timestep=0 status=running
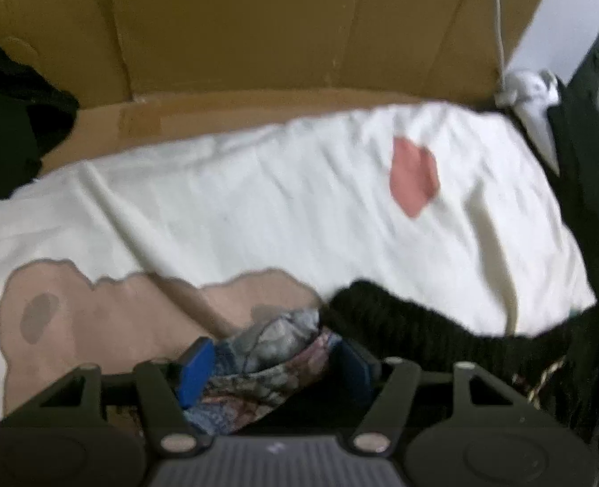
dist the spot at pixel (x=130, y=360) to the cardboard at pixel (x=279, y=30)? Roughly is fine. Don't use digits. twelve inches
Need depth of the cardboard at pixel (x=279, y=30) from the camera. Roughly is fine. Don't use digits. eleven inches
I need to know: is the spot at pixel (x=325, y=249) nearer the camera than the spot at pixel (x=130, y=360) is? no
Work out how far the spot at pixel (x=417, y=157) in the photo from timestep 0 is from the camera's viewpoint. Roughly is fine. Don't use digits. ten inches
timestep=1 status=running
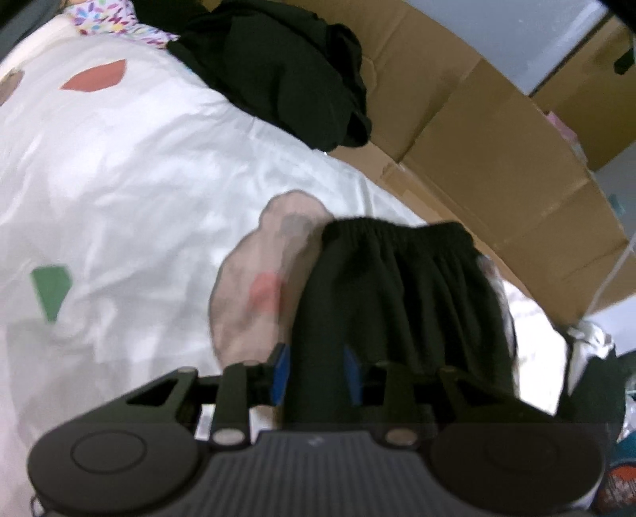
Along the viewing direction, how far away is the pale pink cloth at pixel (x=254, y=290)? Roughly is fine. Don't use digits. nine inches
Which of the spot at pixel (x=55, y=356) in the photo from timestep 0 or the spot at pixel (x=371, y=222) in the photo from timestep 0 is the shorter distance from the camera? the spot at pixel (x=55, y=356) in the photo from timestep 0
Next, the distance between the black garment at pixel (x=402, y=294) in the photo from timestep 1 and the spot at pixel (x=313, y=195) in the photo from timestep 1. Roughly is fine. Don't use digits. five inches
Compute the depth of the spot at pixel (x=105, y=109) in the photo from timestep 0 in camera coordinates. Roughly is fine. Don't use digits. ten inches
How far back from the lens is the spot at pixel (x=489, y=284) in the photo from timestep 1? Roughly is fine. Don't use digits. ten inches
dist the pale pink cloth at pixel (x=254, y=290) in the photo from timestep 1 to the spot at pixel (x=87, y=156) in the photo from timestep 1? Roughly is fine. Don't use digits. eight inches
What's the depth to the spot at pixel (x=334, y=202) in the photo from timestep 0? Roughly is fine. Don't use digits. eight inches
